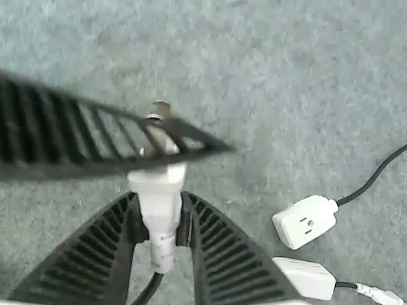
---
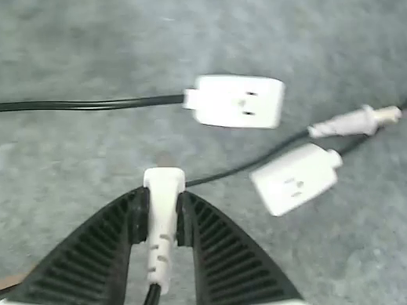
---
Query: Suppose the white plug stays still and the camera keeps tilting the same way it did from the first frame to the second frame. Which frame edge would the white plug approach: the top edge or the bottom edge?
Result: the top edge
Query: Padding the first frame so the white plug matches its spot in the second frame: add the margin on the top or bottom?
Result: bottom
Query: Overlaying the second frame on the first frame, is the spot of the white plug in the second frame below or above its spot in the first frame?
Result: above
